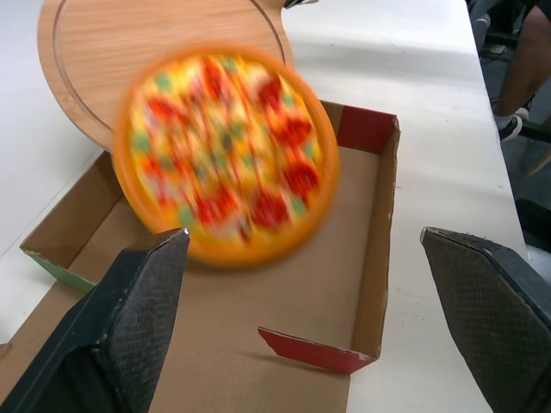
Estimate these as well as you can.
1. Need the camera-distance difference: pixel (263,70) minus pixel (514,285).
Looks like 7.8 inches.
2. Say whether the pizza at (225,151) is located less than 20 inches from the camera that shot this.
Yes.
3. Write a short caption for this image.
A pizza over its open box, seen from a gripper's camera.
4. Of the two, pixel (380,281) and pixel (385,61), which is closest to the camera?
Pixel (380,281) is closer.
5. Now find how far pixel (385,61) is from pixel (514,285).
Around 17.6 inches.
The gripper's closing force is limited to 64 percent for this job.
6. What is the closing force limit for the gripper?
The closing force limit is 64 percent.
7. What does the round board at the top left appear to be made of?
Wood, or something wood-look
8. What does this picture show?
A slightly blurry pizza is above an open cardboard box on a white table, with a round wooden board behind it and two dark gripper fingers at the bottom corners.
